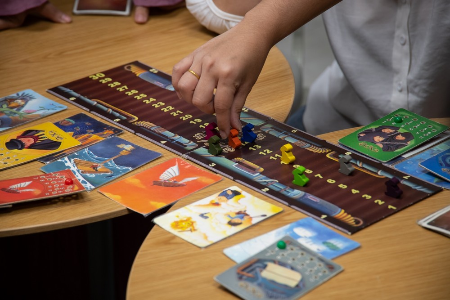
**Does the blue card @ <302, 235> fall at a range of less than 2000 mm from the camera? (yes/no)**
Yes.

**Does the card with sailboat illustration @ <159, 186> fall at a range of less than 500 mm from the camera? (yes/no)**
No.

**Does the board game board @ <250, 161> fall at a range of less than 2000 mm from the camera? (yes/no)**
Yes.

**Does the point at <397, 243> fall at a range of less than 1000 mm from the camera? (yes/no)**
Yes.

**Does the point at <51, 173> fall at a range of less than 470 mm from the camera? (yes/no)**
No.

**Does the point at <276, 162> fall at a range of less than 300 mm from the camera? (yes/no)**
No.

